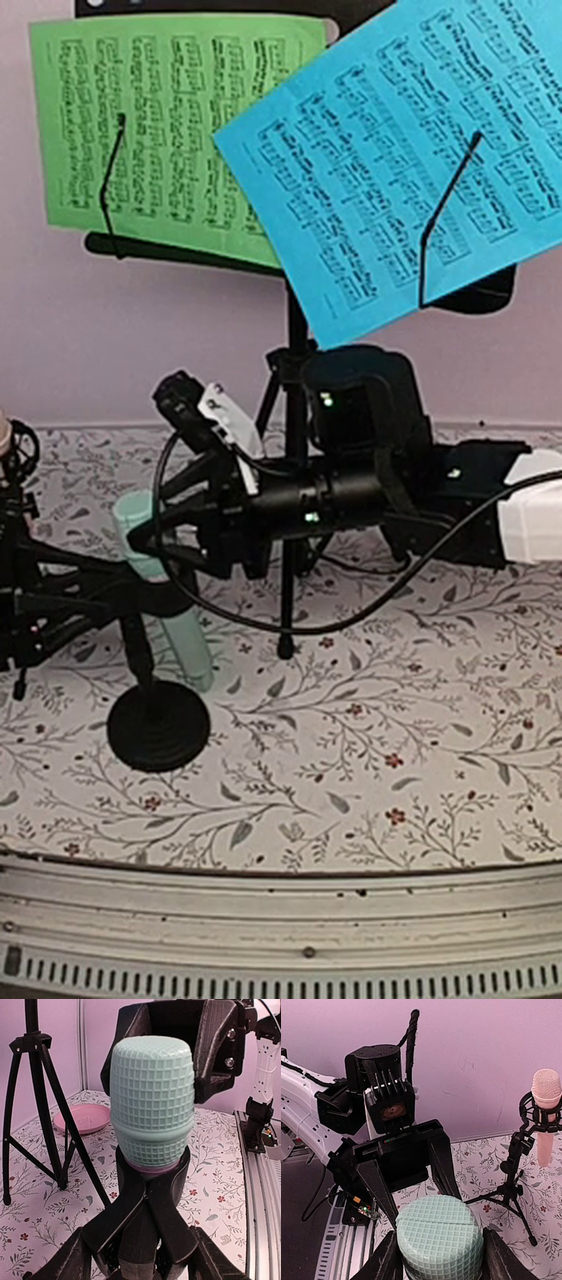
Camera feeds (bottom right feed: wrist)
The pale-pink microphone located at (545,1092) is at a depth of 9 inches.
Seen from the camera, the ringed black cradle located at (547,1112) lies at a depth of 10 inches.
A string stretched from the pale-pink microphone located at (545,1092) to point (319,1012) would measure 22 inches.
